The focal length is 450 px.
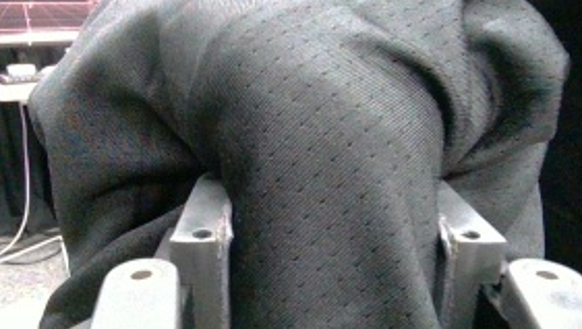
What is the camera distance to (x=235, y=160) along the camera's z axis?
83 mm

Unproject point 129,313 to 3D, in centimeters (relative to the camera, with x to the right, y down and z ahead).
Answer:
(-2.3, 2.2, 6.3)

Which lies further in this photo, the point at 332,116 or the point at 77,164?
the point at 77,164

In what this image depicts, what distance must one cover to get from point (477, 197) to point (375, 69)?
47mm

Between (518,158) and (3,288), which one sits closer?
(518,158)

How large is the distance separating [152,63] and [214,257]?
0.156ft

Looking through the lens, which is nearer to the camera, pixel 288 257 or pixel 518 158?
pixel 288 257

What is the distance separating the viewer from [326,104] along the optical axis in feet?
0.258

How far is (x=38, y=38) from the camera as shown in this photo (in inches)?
59.38

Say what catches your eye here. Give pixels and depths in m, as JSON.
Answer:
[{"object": "dark dotted fabric", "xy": [330, 116], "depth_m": 0.078}]

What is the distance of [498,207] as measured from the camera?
0.112 meters

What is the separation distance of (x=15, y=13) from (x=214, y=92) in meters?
1.712

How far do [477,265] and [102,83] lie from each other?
0.284ft

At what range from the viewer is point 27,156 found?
175.0cm

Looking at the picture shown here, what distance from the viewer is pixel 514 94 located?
95 millimetres

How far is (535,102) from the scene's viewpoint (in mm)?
94

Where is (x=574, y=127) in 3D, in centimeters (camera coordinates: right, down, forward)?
(71.7, -9.4, 116.8)

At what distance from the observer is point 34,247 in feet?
5.825
